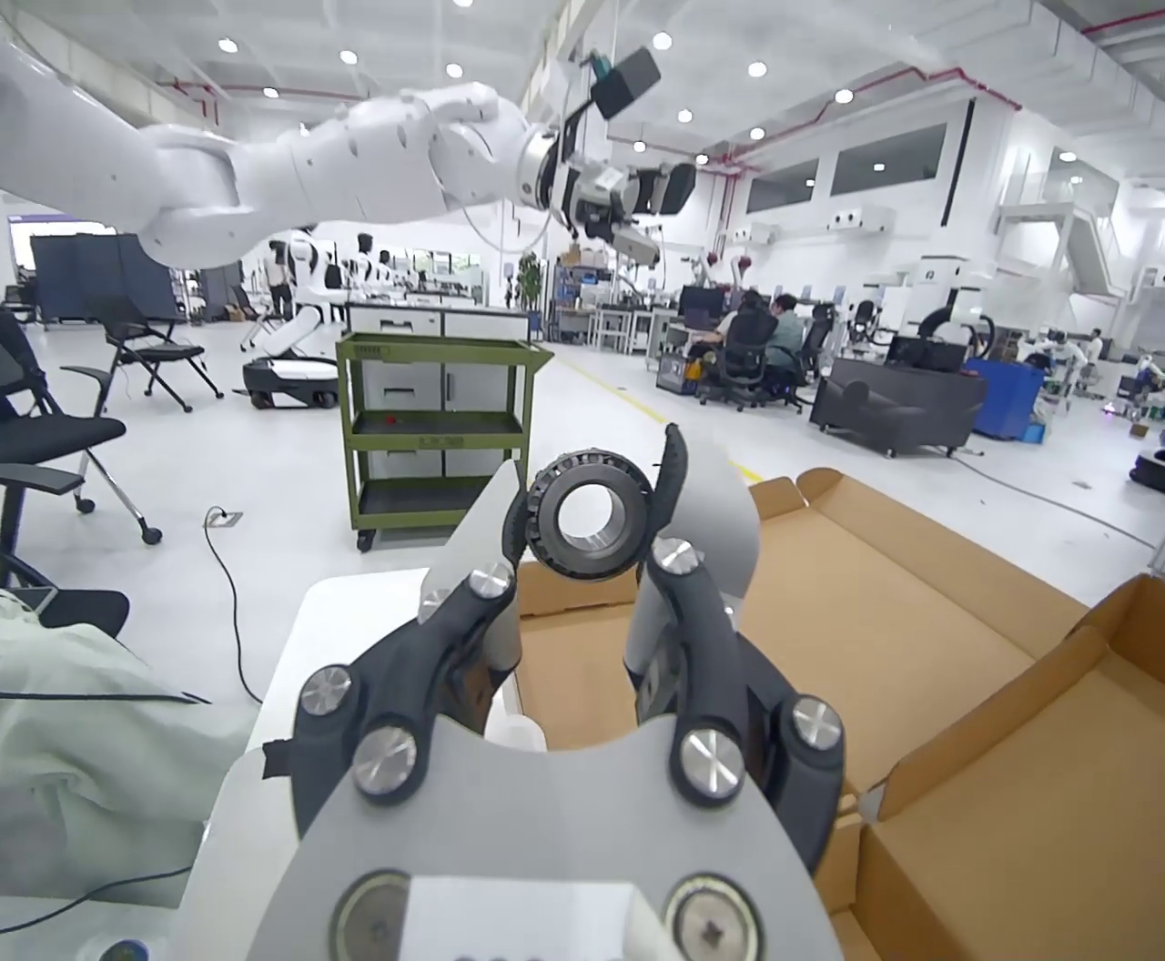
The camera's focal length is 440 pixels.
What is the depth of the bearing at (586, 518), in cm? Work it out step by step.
True size ≈ 3.6 cm
Edge pixels: (579, 580), (596, 449)
Size in the image = √((596 - 579)² + (580 - 449)²) = 132 px
Depth = focal length × true size / size in the image = 440 × 3.6 / 132 = 12.0 cm
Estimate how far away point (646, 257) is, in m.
0.412
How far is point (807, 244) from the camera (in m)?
6.121
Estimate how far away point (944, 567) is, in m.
0.418
